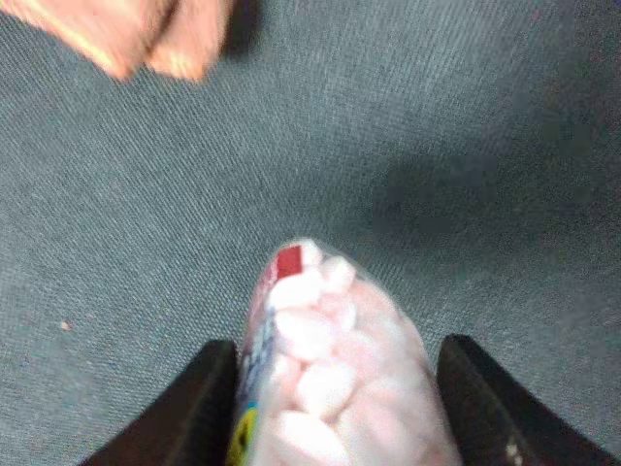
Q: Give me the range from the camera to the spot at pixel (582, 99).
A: Around 20.2 cm
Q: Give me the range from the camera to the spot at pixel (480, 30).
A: Around 19.1 cm
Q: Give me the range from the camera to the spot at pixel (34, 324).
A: Around 22.6 cm
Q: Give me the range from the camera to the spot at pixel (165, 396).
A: Around 9.7 cm
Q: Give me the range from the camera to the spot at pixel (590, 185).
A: Around 21.5 cm
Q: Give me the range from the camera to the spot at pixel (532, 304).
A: Around 23.4 cm
